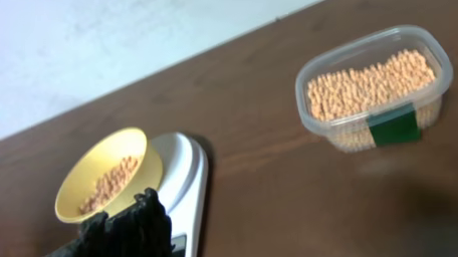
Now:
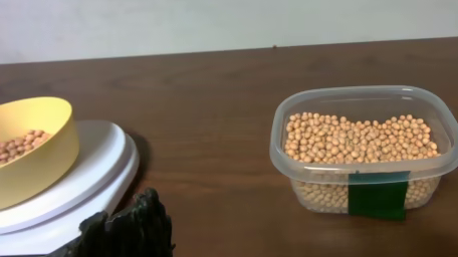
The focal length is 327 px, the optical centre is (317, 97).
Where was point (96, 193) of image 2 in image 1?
[188, 187]
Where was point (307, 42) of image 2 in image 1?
[304, 4]
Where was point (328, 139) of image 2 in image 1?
[344, 94]
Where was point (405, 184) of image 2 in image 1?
[412, 113]
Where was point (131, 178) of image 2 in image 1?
[206, 169]
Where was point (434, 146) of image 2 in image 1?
[431, 72]
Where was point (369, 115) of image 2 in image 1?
[372, 59]
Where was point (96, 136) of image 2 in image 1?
[169, 147]
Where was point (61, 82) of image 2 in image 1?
[120, 111]
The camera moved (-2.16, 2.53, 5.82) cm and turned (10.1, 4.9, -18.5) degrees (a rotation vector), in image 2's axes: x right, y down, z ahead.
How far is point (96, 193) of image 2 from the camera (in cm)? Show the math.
Match in image 1: (188, 187)
Lens distortion: small
Without the rotation = (188, 187) rotated by (-10.1, -4.9, 18.5) degrees = (112, 201)
Parallax in x = 112 − 96 = 16 px
Pixels from centre = 112 − 317 = -205 px
Depth = (focal length × move right − pixels from centre × move ahead) / parallax = (327 × (-2.16) − (-205) × 5.82) / 16 = (-706.32 − (-1193.1)) / 16 = 486.78 / 16 = 30.4 cm
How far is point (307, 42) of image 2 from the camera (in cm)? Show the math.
Match in image 1: (304, 4)
Lens distortion: small
Without the rotation = (304, 4) rotated by (-10.1, -4.9, 18.5) degrees = (297, 59)
Parallax in y = 59 − 42 = 17 px
Pixels from centre = 59 − 97 = -38 px
Depth = (focal length × move down − pixels from centre × move ahead) / parallax = (327 × 2.53 − (-38) × 5.82) / 17 = (827.31 − (-221.16)) / 17 = 1048.47 / 17 = 61.7 cm
